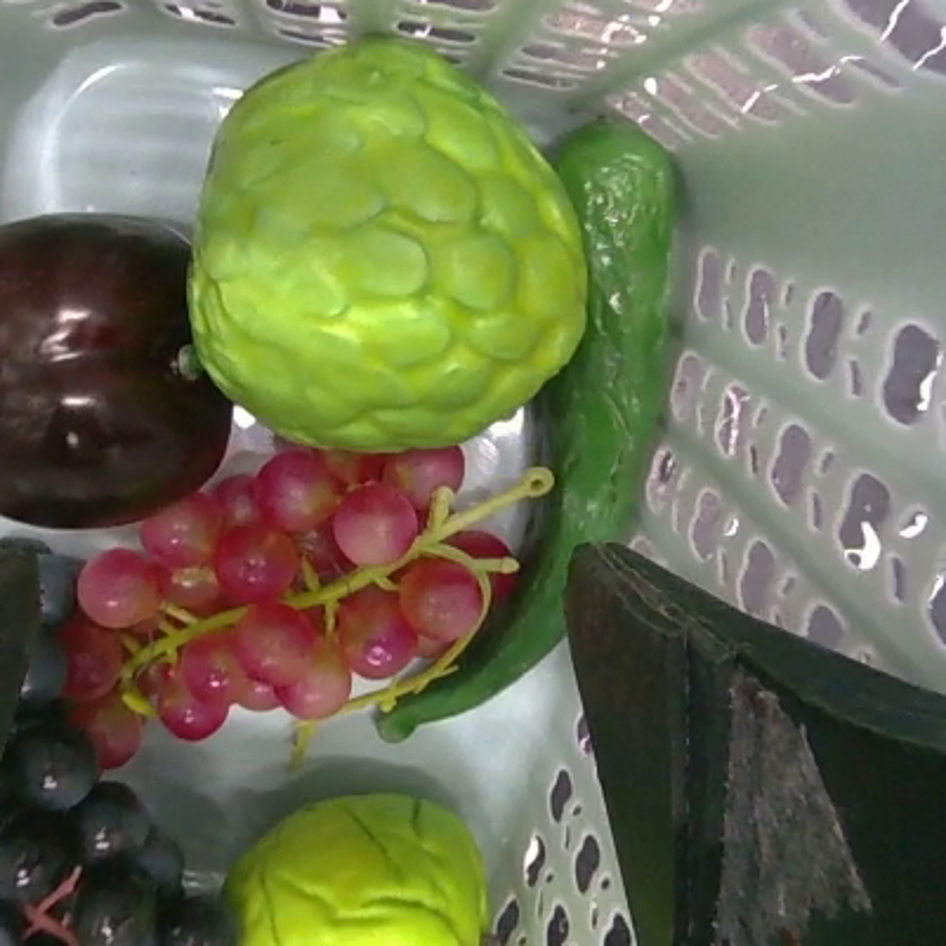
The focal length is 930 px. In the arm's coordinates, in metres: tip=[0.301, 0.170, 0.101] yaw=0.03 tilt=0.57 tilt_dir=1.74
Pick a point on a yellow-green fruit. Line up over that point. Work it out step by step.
Yellow-green fruit: at (364, 907)
Going straight down, the gripper lands at: (330, 454)
Error right in the image ~ 0.010 m
Error up in the image ~ -0.101 m
Image right, in the arm's axes = (cos(yaw), sin(yaw)) = (cos(0.03), sin(0.03)) = (1.000, 0.030)
Image up, in the arm's axes = (-sin(yaw), cos(yaw)) = (-0.030, 1.000)
Move = error right * image right + error up * image up = 0.010 * (1.000, 0.030) + (-0.101) * (-0.030, 1.000) = (0.013, -0.101) m
Target = tip + move = (0.301, 0.170) + (0.013, -0.101) = (0.314, 0.069) m
Distance to move = sqrt(0.013**2 + (-0.101)**2) = 0.102 m
Already lined up (within 0.02 m)? 0.102 >= 0.02, so no
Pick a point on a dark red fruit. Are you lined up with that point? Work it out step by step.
Dark red fruit: at (64, 364)
Going straight down, the gripper lands at: (330, 454)
Error right in the image ~ -0.046 m
Error up in the image ~ 0.025 m
Image right, in the arm's axes = (cos(yaw), sin(yaw)) = (cos(0.03), sin(0.03)) = (1.000, 0.030)
Image up, in the arm's axes = (-sin(yaw), cos(yaw)) = (-0.030, 1.000)
Move = error right * image right + error up * image up = -0.046 * (1.000, 0.030) + 0.025 * (-0.030, 1.000) = (-0.047, 0.024) m
Target = tip + move = (0.301, 0.170) + (-0.047, 0.024) = (0.254, 0.194) m
Distance to move = sqrt((-0.047)**2 + 0.024**2) = 0.053 m
Lined up (within 0.02 m)? 0.053 >= 0.02, so no
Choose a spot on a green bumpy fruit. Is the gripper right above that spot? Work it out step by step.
Green bumpy fruit: at (388, 270)
Going straight down, the gripper lands at: (330, 454)
Error right in the image ~ 0.012 m
Error up in the image ~ 0.046 m
Image right, in the arm's axes = (cos(yaw), sin(yaw)) = (cos(0.03), sin(0.03)) = (1.000, 0.030)
Image up, in the arm's axes = (-sin(yaw), cos(yaw)) = (-0.030, 1.000)
Move = error right * image right + error up * image up = 0.012 * (1.000, 0.030) + 0.046 * (-0.030, 1.000) = (0.011, 0.046) m
Target = tip + move = (0.301, 0.170) + (0.011, 0.046) = (0.312, 0.216) m
Distance to move = sqrt(0.011**2 + 0.046**2) = 0.047 m
Lined up (within 0.02 m)? 0.047 >= 0.02, so no
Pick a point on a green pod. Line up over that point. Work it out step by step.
Green pod: at (607, 388)
Going straight down, the gripper lands at: (330, 454)
Error right in the image ~ 0.057 m
Error up in the image ~ 0.015 m
Image right, in the arm's axes = (cos(yaw), sin(yaw)) = (cos(0.03), sin(0.03)) = (1.000, 0.030)
Image up, in the arm's axes = (-sin(yaw), cos(yaw)) = (-0.030, 1.000)
Move = error right * image right + error up * image up = 0.057 * (1.000, 0.030) + 0.015 * (-0.030, 1.000) = (0.057, 0.017) m
Target = tip + move = (0.301, 0.170) + (0.057, 0.017) = (0.358, 0.187) m
Distance to move = sqrt(0.057**2 + 0.017**2) = 0.059 m
Already lined up (within 0.02 m)? 0.059 >= 0.02, so no
